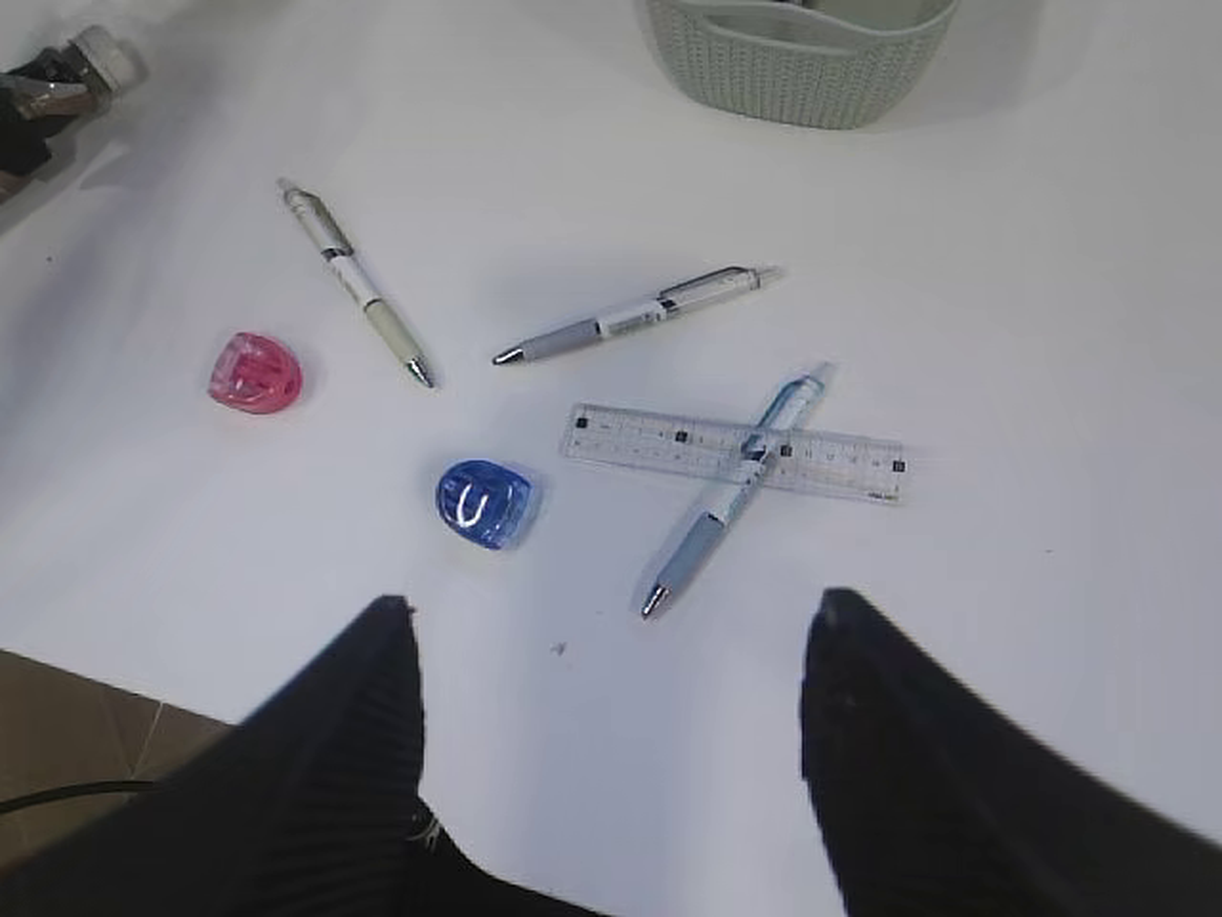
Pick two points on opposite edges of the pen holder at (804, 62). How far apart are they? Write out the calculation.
Physical size ≈ 12.5 cm
Edges: (667, 64), (925, 64)
Apparent size = 925 - 667 = 258 px
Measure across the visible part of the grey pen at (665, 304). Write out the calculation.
Physical size ≈ 14.9 cm
Edges: (493, 362), (776, 267)
Apparent size = √((776 - 493)² + (362 - 267)²) = 299 px
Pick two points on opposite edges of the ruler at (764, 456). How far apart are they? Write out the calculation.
Physical size ≈ 16.0 cm
Edges: (567, 431), (906, 474)
Apparent size = √((906 - 567)² + (474 - 431)²) = 342 px
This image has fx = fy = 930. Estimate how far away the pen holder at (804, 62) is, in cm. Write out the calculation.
Depth = focal length × physical size / apparent size = 930 × 12.5 / 258 = 45.1 cm
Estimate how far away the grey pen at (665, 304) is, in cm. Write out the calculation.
Depth = focal length × physical size / apparent size = 930 × 14.9 / 299 = 46.3 cm
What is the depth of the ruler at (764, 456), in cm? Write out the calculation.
Depth = focal length × physical size / apparent size = 930 × 16.0 / 342 = 43.5 cm
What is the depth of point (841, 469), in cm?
42.8
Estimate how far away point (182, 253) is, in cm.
50.6
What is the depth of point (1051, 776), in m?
0.077
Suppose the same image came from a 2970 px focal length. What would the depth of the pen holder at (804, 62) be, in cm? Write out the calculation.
Depth = focal length × physical size / apparent size = 2970 × 12.5 / 258 = 143.9 cm
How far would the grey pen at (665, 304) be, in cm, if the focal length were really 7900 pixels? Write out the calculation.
Depth = focal length × physical size / apparent size = 7900 × 14.9 / 299 = 393.7 cm
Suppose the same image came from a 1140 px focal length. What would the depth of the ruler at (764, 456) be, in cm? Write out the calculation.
Depth = focal length × physical size / apparent size = 1140 × 16.0 / 342 = 53.3 cm
